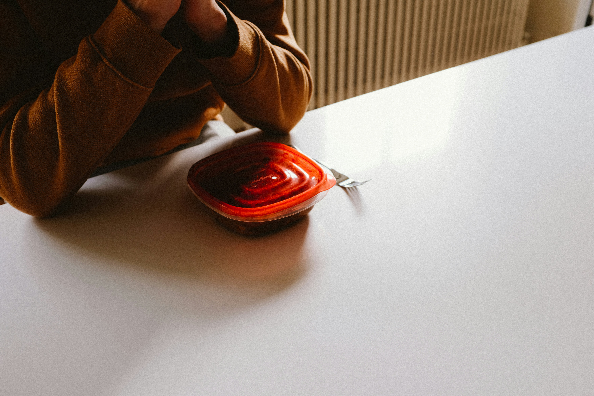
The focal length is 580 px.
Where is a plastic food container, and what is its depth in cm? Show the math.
Position in the image: (259, 186)
Edges: (190, 187), (335, 183)
Size in the image = √((335 - 190)² + (187 - 183)²) = 145 px
Real size ≈ 18.0 cm
Distance from the camera = focal length · real size / size in the image = 580 · 18.0 / 145 = 72.0 cm
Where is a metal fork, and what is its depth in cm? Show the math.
Position in the image: (337, 174)
Edges: (288, 145), (359, 185)
Size in the image = √((359 - 288)² + (185 - 145)²) = 81 px
Real size ≈ 11.3 cm
Distance from the camera = focal length · real size / size in the image = 580 · 11.3 / 81 = 80.9 cm
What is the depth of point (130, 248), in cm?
70.8
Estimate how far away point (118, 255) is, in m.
0.698
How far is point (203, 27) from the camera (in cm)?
79.7
